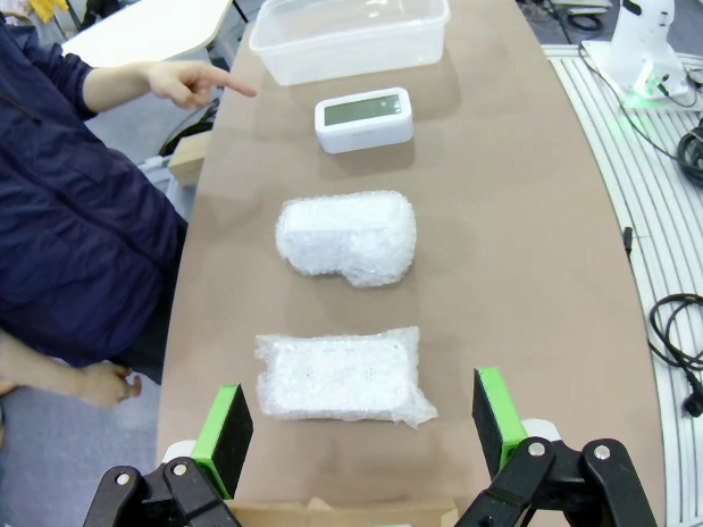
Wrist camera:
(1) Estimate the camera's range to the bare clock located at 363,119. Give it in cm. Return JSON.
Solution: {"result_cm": 54.8}
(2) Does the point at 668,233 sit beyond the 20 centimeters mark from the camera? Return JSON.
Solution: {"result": true}
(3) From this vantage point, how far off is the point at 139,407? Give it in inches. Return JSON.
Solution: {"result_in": 59.6}
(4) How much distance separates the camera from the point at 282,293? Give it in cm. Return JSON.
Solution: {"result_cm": 50.7}
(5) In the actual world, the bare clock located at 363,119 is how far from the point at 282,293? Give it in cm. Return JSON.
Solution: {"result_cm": 26.1}
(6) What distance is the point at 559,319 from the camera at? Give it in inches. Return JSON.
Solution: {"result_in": 16.6}
